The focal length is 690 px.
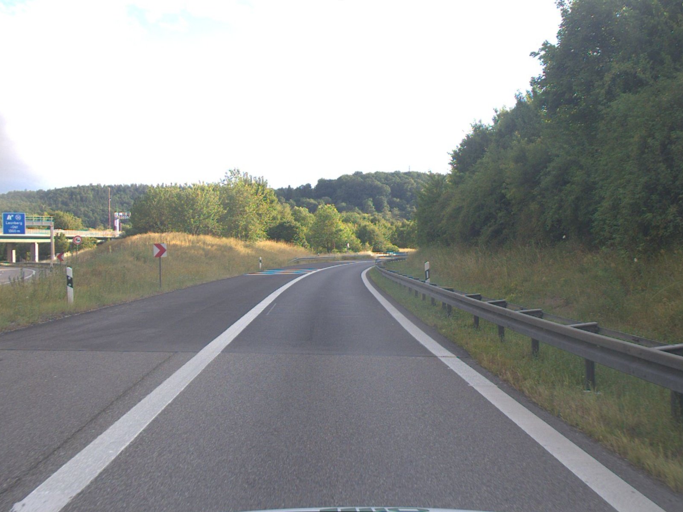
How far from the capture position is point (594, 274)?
17184 mm

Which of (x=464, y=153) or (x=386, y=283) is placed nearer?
(x=386, y=283)

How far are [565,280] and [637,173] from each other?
3187 millimetres

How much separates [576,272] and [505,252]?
12428 mm

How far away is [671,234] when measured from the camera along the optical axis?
54.1 feet

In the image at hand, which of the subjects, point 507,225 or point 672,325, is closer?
point 672,325

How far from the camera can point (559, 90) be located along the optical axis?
2366 centimetres

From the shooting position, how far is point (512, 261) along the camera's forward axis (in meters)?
25.3

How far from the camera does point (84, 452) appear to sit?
522 centimetres

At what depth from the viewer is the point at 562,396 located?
7297mm

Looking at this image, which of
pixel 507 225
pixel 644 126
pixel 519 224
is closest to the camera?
pixel 644 126

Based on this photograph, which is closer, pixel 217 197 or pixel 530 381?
pixel 530 381

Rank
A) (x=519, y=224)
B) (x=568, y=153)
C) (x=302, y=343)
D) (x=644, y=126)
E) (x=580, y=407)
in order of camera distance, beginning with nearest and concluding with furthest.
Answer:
(x=580, y=407)
(x=302, y=343)
(x=644, y=126)
(x=568, y=153)
(x=519, y=224)

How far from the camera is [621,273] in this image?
51.4 feet

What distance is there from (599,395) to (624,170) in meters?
11.9

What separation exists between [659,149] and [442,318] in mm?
6655

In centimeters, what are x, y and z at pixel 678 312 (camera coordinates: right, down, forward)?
(591, 93, 1212)

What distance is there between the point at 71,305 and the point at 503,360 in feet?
37.5

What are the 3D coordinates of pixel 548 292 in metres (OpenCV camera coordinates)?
(5.71, 0.96, 19.04)

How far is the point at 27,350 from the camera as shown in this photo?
34.4 ft

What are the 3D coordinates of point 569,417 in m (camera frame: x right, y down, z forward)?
(2.13, 1.44, 6.46)

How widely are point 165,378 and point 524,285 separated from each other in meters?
15.0

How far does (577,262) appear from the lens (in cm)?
1986
